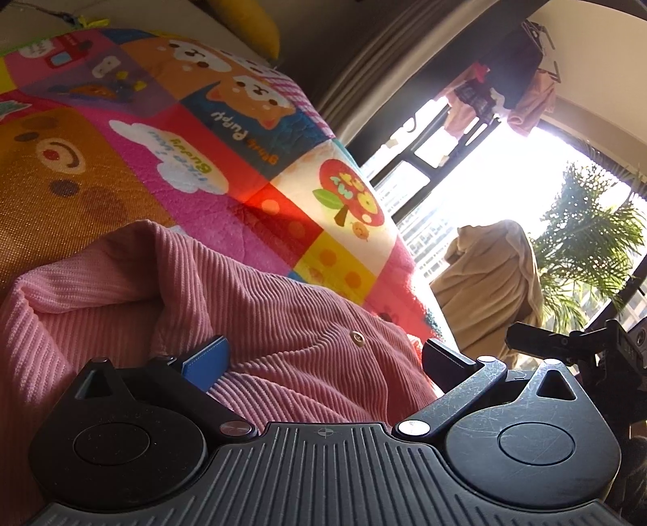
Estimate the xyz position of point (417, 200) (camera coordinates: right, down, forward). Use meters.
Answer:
(0.925, -0.661, 2.840)

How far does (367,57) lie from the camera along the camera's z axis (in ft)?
2.810

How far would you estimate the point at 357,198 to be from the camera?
0.460 meters

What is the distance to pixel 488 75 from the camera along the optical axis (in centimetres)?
148.1

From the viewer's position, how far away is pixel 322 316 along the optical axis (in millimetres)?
194

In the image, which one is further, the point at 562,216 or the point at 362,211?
the point at 562,216

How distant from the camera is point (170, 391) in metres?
0.073

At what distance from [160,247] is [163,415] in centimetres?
9.4

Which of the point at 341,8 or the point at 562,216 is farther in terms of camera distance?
the point at 562,216

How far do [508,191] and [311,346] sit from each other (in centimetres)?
272.5

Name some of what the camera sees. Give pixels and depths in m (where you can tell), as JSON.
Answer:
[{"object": "pink garment", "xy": [283, 324], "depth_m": 0.169}, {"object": "tan cloth", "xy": [493, 283], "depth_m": 0.913}, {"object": "palm-like plant", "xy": [595, 243]}, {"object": "fleecy patchwork blanket", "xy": [182, 134], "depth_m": 0.350}]

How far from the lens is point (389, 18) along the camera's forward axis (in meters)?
0.829

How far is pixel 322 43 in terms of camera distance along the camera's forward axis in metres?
1.070

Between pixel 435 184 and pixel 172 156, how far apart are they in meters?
2.824

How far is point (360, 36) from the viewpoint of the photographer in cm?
89.8

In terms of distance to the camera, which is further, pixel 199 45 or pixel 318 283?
pixel 199 45

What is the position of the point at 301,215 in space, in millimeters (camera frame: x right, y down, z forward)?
(-29, -68, 391)

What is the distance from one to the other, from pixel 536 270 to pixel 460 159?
210.5 centimetres
